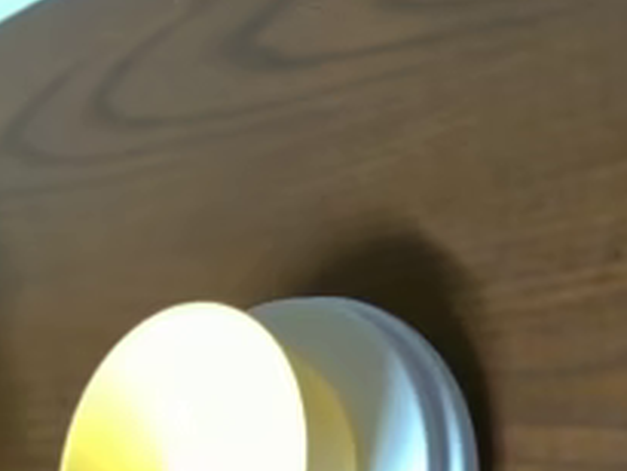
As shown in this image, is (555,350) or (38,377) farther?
(38,377)

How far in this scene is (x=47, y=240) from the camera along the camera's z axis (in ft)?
1.890

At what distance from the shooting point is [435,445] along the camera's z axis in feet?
1.092

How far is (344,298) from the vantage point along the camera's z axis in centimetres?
42.1

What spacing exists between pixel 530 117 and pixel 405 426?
0.444 feet

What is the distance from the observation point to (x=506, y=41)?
16.30 inches

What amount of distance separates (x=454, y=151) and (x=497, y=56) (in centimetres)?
4.2

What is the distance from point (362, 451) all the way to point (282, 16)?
0.250 meters

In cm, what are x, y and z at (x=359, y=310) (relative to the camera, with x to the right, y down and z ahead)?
(1.7, 2.9, 37.2)

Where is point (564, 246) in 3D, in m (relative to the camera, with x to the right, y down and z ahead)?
(0.091, 0.005, 0.364)

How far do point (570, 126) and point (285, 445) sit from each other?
0.525ft

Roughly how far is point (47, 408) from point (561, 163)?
303mm

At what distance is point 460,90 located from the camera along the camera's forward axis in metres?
0.420

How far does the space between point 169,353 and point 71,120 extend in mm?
272

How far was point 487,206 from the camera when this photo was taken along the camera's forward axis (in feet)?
1.285

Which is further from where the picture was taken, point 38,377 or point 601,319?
point 38,377

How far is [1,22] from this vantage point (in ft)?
2.278

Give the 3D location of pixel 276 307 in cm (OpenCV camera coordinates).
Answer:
(-1.4, 2.9, 39.2)

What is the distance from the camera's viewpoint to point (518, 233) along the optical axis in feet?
1.240

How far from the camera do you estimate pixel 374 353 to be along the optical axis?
353mm
